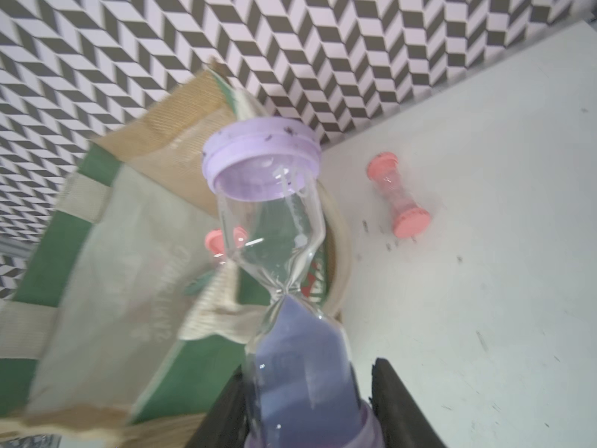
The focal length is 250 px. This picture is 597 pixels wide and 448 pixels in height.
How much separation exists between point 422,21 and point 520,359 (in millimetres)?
357

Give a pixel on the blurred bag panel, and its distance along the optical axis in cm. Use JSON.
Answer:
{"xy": [96, 271], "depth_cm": 22.7}

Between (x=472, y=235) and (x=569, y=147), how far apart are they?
132 mm

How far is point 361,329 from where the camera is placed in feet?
0.94

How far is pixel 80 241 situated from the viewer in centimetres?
22.1

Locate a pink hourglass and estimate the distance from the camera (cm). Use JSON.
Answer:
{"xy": [398, 200], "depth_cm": 31.6}

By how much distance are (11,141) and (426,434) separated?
2.053 ft

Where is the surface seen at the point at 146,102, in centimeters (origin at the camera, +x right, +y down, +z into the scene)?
(-22.2, -16.5, 35.6)

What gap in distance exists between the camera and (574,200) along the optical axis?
0.26m

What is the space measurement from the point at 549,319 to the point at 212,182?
299mm

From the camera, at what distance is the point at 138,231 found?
0.877ft

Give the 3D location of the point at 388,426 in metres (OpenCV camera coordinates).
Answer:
(0.025, 0.053, 0.071)

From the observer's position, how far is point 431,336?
25.7cm

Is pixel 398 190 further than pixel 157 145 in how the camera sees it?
Yes

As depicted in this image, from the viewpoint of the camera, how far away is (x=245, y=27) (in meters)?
0.30

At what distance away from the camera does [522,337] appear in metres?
0.23

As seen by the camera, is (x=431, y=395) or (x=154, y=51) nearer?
(x=431, y=395)

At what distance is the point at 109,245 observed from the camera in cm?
24.0

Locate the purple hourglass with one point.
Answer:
[287, 271]

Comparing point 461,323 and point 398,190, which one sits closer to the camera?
point 461,323
